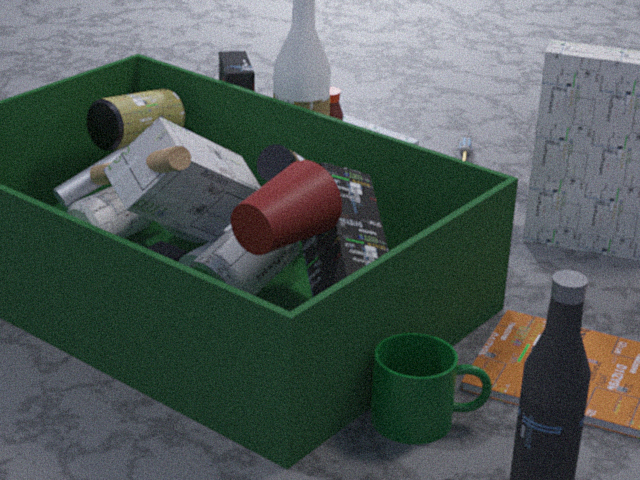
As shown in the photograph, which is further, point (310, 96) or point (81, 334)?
point (310, 96)

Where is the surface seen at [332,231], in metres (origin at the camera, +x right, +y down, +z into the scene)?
(0.014, -0.009, 1.390)

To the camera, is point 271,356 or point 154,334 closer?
point 271,356

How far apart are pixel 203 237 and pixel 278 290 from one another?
0.112 meters

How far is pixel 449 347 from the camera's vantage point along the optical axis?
128.4cm

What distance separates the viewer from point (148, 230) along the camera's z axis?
64.92 inches

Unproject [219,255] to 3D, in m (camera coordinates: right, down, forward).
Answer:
(-0.110, 0.017, 1.394)

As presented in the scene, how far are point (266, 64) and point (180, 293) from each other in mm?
1049

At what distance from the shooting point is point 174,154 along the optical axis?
130.0 cm

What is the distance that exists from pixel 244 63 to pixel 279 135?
0.138 meters

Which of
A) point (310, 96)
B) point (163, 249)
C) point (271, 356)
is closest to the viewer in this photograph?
point (271, 356)

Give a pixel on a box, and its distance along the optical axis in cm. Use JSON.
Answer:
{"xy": [185, 190], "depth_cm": 139.5}

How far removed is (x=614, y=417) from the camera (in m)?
1.301

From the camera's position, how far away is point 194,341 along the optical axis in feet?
4.088

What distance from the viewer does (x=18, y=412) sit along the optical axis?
4.247 feet

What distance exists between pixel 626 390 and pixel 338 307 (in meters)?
0.348

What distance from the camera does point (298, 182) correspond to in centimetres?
134.3

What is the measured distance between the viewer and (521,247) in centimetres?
164.7

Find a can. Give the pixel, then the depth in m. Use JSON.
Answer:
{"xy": [130, 117], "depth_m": 1.602}
